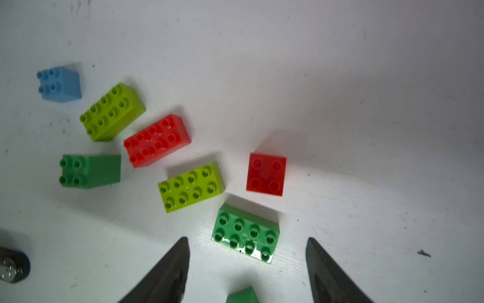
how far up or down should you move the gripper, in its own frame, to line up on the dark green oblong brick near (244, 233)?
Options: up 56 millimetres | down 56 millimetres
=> down 56 millimetres
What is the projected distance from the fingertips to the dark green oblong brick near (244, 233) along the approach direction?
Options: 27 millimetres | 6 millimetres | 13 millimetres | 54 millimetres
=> 54 millimetres
